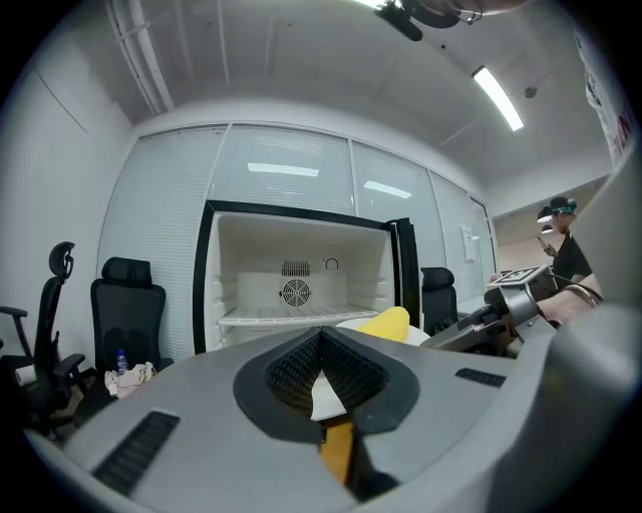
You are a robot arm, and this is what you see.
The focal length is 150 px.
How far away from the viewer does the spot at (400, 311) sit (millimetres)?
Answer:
205
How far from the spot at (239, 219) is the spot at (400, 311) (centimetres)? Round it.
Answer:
30
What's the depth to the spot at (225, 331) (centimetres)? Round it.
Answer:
25
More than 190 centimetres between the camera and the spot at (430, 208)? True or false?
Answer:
False
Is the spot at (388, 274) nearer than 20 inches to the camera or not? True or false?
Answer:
True
